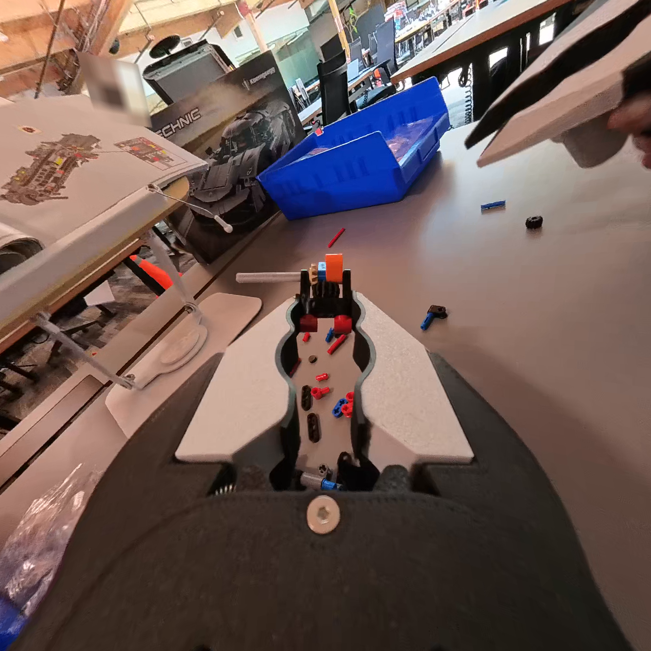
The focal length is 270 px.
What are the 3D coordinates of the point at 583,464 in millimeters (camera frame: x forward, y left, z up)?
(135, -127, -68)

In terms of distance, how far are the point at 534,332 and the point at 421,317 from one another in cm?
8.2

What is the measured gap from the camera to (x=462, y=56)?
1.21 m

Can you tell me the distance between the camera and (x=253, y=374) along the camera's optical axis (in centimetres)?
8.4

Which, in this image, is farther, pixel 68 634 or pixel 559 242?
pixel 559 242

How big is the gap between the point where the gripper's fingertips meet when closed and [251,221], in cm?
57.7

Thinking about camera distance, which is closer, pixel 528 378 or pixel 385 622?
pixel 385 622

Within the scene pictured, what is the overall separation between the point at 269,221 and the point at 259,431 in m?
0.66

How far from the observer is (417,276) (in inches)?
11.24

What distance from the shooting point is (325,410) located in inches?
8.69

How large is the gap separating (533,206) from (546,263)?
0.10 meters

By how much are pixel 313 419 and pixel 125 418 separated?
0.864 feet

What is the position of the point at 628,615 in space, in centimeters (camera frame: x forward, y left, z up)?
(10.2, -11.3, -10.8)

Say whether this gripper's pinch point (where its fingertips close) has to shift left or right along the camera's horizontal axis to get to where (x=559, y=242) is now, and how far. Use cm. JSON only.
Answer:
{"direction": "right", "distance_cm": 20.1}

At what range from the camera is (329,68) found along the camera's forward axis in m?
1.92

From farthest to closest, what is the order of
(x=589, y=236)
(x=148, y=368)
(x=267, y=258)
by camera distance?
(x=267, y=258), (x=148, y=368), (x=589, y=236)

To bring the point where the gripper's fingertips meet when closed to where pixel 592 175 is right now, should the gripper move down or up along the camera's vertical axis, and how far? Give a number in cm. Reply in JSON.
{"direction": "up", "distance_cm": 13.5}

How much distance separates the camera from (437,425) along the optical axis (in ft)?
0.23

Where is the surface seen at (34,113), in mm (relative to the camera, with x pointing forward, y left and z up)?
(325, 346, 252)

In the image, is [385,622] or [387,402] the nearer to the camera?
[385,622]

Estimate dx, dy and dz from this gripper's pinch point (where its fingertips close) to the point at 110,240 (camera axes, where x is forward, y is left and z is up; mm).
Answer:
(126, 218, 71)

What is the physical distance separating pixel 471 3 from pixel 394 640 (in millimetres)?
7015

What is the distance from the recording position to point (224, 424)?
0.07 metres

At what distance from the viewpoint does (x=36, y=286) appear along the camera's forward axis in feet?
0.75

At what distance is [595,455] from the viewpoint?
0.443 feet

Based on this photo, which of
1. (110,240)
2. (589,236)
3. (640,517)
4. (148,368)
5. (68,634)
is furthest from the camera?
(148,368)

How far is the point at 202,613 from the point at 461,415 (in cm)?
6.5
